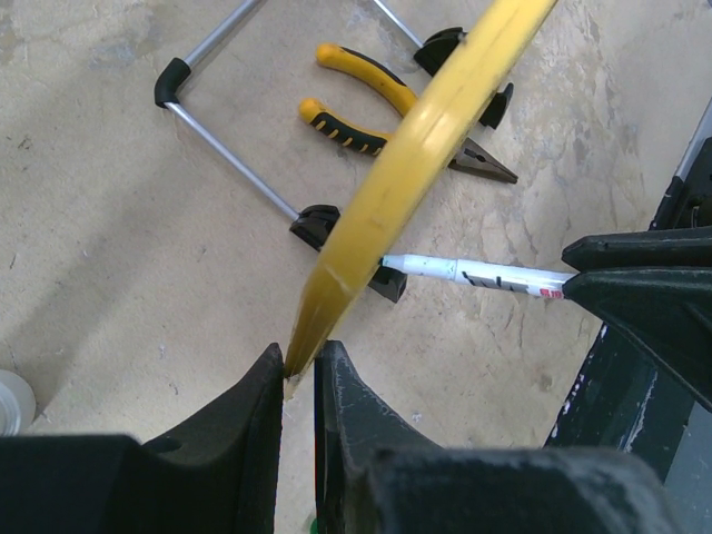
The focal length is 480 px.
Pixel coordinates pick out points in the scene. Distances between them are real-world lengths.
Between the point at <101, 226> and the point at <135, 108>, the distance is 63 millimeters.
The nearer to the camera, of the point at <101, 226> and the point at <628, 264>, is the point at <628, 264>.
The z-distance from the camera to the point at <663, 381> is 386 millimeters.
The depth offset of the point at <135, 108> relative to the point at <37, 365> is 33 millimeters.
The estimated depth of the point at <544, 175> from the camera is 363 millimeters.
